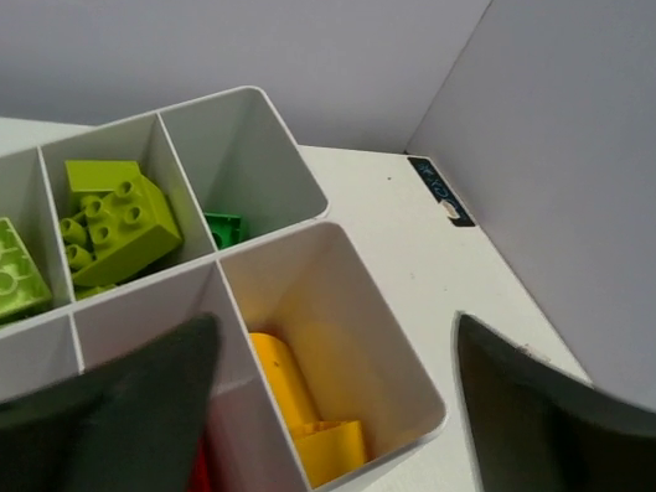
For the fingers to line up with the green brick seen at x=1, y=283, the hand should shift 6.2 inches left.
The depth at the green brick seen at x=1, y=283 is 8.7 inches.
